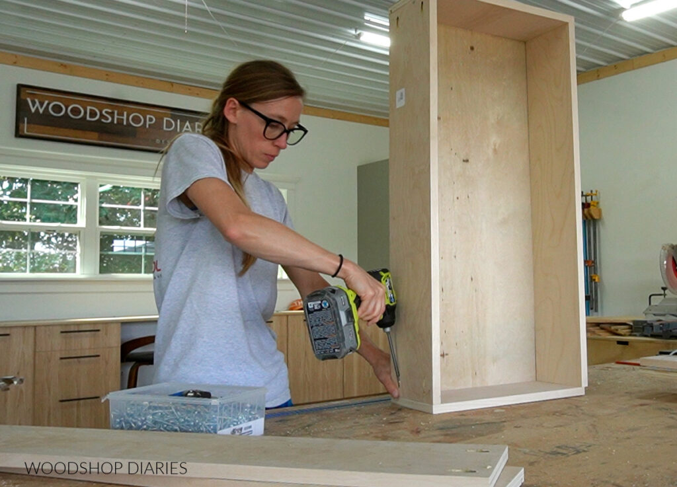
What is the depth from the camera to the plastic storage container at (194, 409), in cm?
116.4
